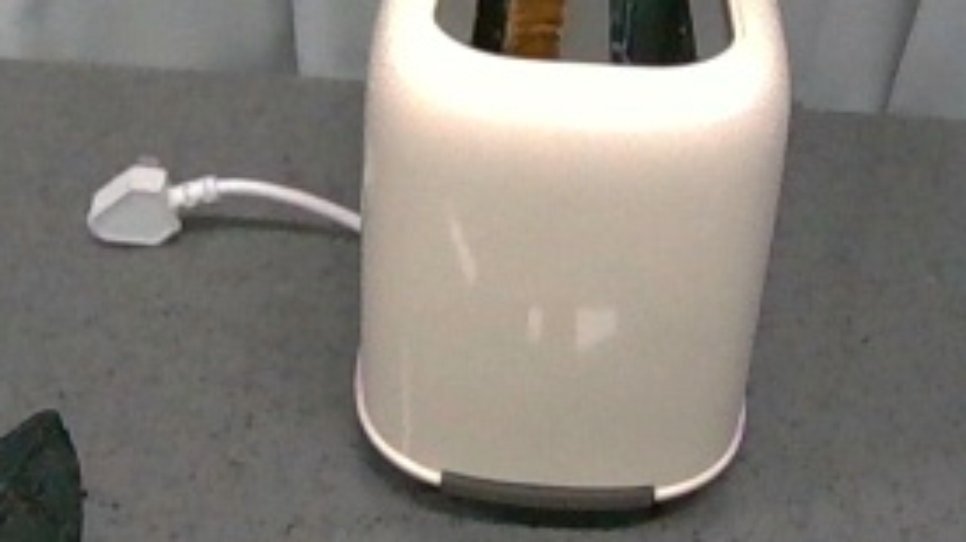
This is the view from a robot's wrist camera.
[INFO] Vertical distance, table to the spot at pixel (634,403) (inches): 2.3
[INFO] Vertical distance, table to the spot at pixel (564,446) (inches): 1.6
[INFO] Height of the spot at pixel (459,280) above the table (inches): 3.8
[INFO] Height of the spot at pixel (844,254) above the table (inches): 0.0
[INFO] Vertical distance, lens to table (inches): 13.4
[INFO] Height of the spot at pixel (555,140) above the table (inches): 5.8
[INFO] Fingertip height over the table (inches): 10.6
